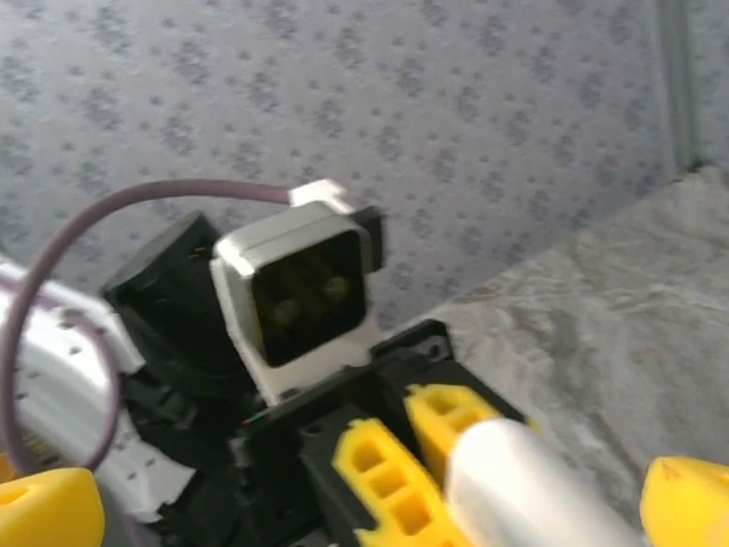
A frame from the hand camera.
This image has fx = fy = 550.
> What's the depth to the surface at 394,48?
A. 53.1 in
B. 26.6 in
B. 26.6 in
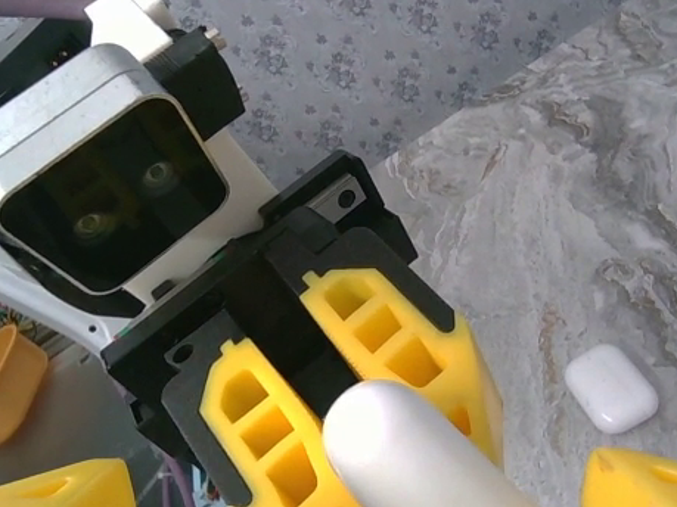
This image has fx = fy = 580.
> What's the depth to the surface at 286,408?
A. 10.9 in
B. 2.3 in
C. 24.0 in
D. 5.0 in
D. 5.0 in
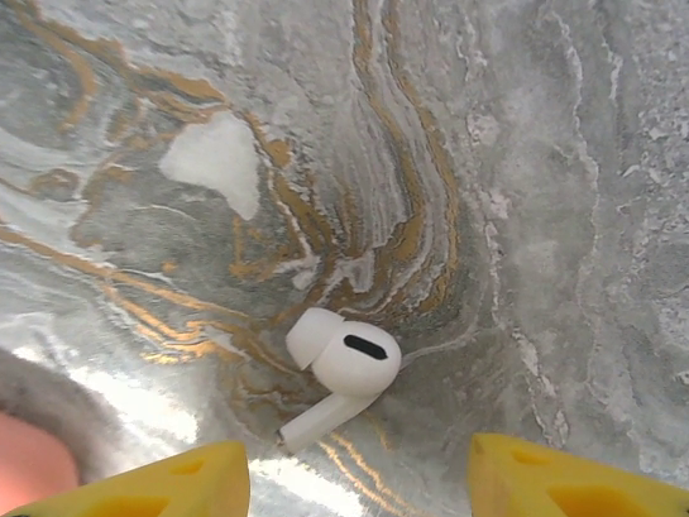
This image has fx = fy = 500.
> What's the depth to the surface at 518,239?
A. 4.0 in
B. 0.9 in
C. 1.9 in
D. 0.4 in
A. 4.0 in
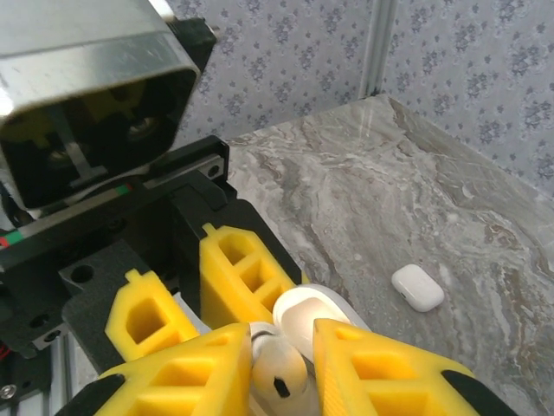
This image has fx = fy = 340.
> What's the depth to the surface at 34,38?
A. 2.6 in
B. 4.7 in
A. 2.6 in
